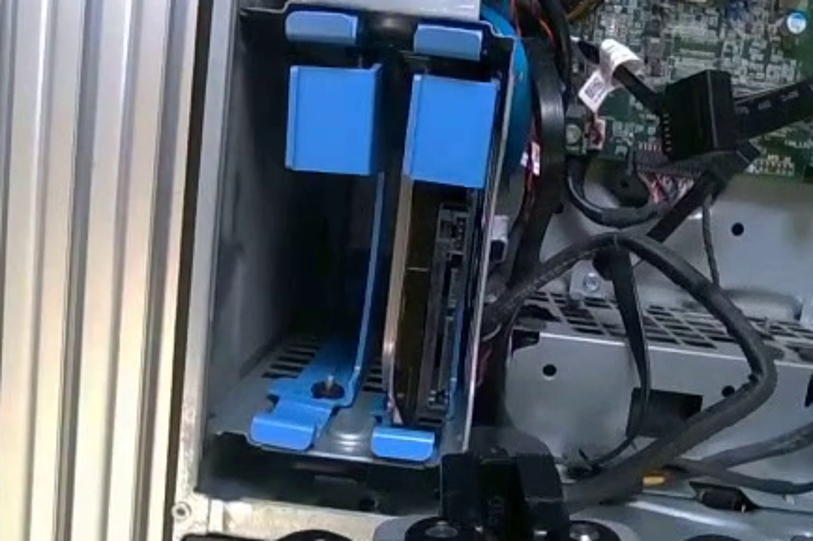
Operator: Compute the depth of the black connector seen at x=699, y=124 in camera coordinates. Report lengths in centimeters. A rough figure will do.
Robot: roughly 12 cm
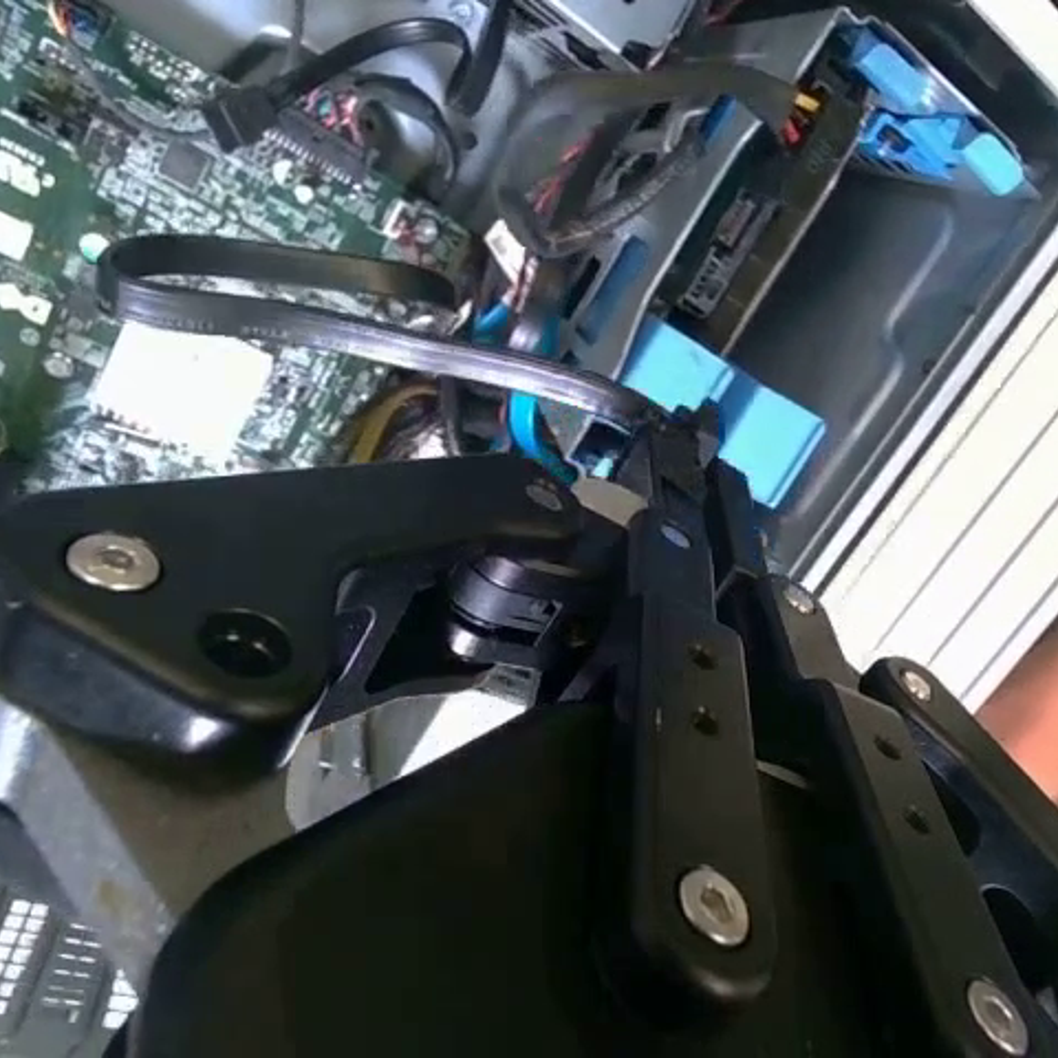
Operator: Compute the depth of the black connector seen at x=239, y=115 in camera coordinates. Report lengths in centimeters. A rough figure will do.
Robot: roughly 25 cm
